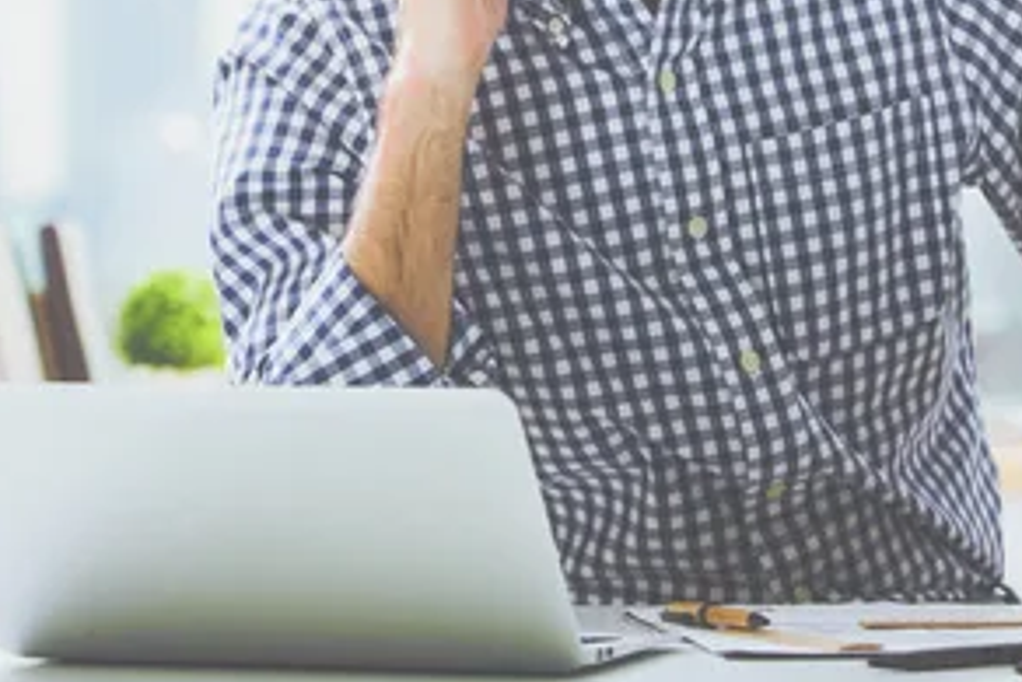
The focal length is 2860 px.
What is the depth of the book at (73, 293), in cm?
358.2
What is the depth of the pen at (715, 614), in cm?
158.2
